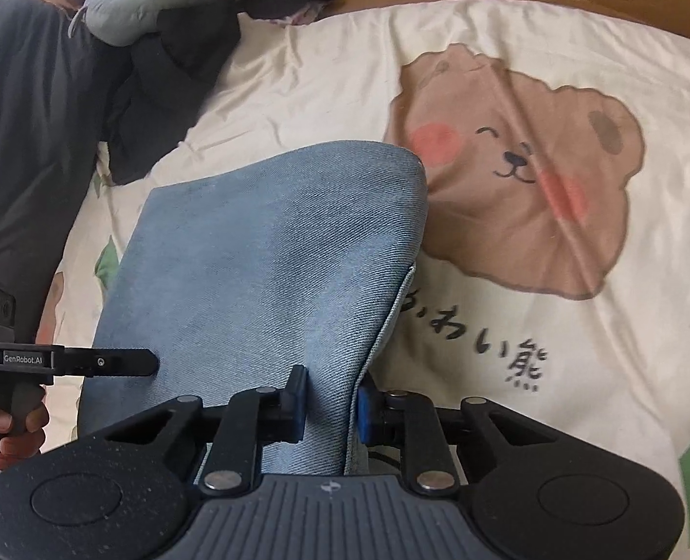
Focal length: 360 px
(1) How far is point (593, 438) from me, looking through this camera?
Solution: ~14.1cm
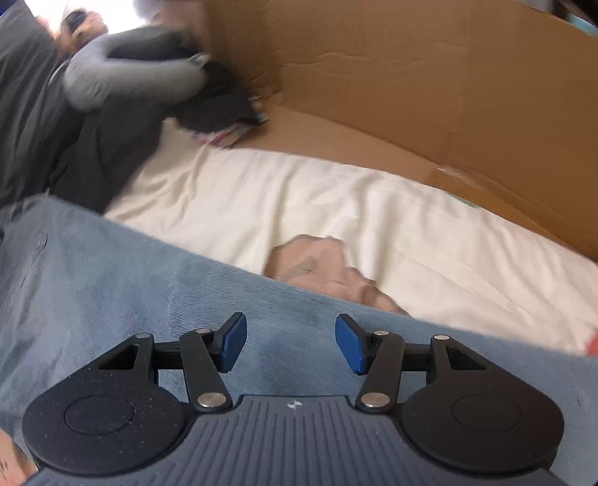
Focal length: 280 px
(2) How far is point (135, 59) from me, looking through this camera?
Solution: ~38.1cm
